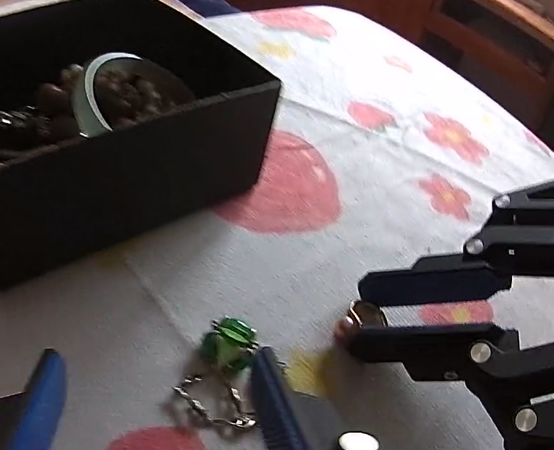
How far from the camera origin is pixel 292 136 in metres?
0.25

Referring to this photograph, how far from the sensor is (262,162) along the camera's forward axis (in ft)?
0.65

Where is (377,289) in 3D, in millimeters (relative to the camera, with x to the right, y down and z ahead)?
(40, 25, 173)

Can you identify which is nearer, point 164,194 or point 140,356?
point 140,356

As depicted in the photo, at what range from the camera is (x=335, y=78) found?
1.018 ft

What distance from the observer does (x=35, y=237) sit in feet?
0.44

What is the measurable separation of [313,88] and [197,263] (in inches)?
6.67

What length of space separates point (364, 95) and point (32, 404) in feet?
0.93

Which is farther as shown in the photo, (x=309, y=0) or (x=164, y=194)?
(x=309, y=0)

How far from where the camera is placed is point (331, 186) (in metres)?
0.22

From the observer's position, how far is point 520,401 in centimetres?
11.2

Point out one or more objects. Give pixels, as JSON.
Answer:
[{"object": "ring", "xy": [367, 314]}]

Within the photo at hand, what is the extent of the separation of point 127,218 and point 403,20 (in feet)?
4.36

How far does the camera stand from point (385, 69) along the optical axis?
1.136ft

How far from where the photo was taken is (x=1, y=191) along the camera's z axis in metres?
0.11

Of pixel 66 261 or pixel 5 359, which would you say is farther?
pixel 66 261

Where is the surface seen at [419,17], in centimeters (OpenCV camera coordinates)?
(46.1, -61.2, 119.7)

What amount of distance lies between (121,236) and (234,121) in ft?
0.21
